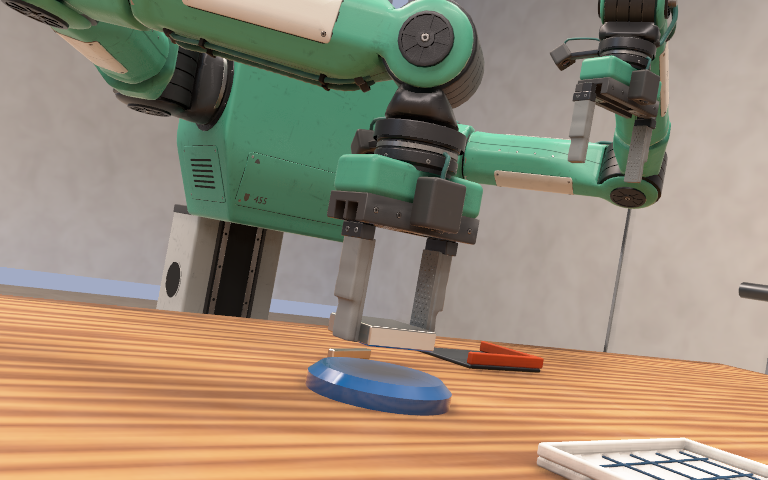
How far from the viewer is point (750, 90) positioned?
21.529 feet

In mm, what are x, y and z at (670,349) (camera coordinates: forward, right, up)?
(6782, 2749, -1051)

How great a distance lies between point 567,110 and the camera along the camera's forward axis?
8.210 m

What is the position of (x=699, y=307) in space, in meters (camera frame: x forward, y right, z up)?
(6.623, 2.957, -0.633)

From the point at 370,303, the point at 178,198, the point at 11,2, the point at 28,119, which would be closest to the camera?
the point at 11,2

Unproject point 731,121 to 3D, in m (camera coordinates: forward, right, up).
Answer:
(6.658, 3.274, 1.116)

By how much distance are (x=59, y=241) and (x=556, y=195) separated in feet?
20.177

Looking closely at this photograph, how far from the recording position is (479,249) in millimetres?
8973

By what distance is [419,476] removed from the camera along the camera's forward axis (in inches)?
13.71

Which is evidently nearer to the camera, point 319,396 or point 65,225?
point 319,396

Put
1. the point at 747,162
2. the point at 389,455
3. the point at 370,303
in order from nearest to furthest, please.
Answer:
the point at 389,455 → the point at 747,162 → the point at 370,303

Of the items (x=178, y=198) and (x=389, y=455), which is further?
(x=178, y=198)

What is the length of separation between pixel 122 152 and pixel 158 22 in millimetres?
9340

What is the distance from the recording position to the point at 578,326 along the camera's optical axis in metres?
7.636

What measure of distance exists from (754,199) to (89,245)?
767.5 cm

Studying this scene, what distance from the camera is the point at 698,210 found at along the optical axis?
677.7 cm

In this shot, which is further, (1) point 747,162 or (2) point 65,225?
(2) point 65,225

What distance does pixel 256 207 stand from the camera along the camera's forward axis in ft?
3.597

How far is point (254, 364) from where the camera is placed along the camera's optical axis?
0.565 meters

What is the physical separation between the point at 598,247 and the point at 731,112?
6.094 ft

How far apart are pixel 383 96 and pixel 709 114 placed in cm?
653.3

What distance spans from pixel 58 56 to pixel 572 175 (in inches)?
351.71

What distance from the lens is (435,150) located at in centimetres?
50.7
